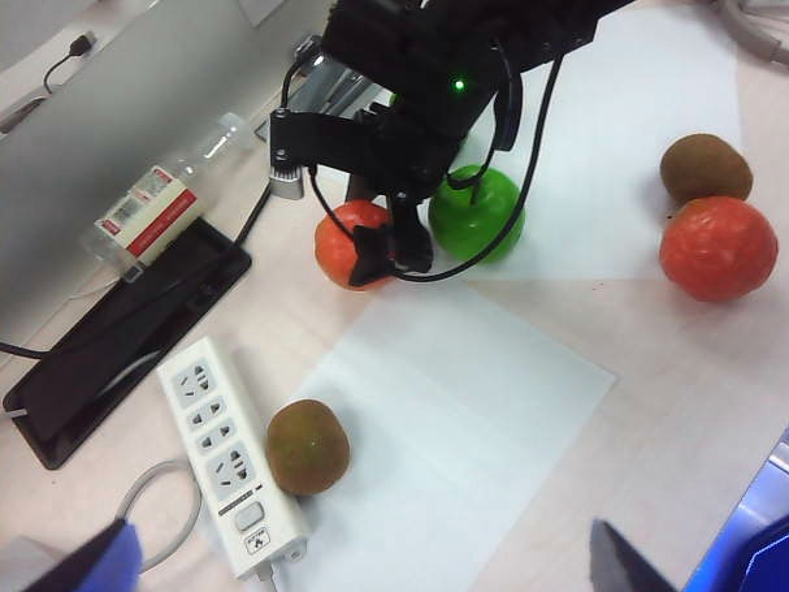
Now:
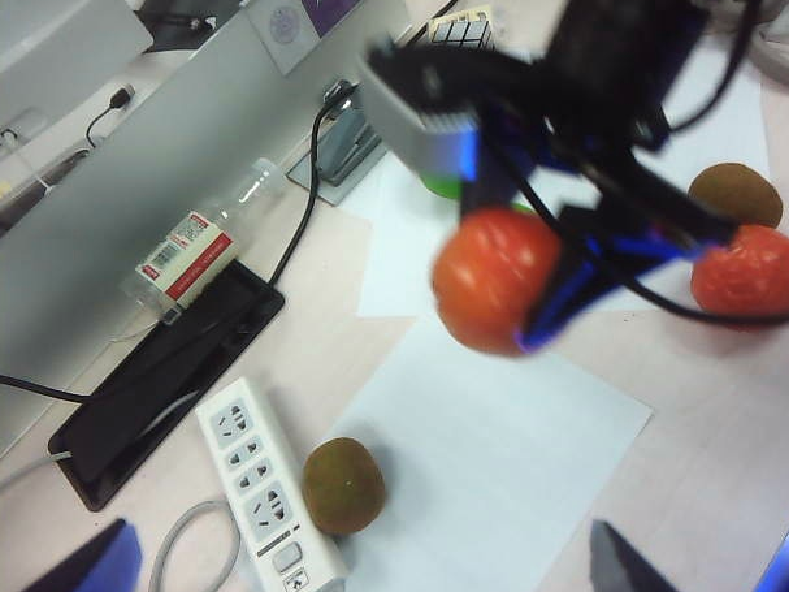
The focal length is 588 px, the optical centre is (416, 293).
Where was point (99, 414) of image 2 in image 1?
[57, 371]
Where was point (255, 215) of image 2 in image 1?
[222, 172]
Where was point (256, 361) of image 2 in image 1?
[221, 321]
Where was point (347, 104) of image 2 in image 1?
[319, 60]
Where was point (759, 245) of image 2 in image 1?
[728, 216]
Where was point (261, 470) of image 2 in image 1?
[224, 430]
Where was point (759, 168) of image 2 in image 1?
[731, 139]
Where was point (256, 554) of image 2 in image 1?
[217, 513]
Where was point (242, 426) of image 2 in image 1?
[205, 386]
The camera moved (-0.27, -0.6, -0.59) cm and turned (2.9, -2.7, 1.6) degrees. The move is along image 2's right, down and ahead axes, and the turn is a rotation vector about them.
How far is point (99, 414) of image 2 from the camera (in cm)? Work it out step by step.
Same point in image 1: (57, 371)
Lens distortion: small
Without the rotation = (57, 371) rotated by (-2.9, 2.7, -1.6) degrees = (94, 408)
Shift in y = 408 - 414 = -6 px, too small to triangulate
Depth by eye ≈ 59.3 cm
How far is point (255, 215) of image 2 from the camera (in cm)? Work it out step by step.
Same point in image 1: (222, 172)
Lens distortion: small
Without the rotation = (222, 172) rotated by (-2.9, 2.7, -1.6) degrees = (251, 209)
Shift in y = 209 - 215 = -6 px, too small to triangulate
Depth by eye ≈ 67.3 cm
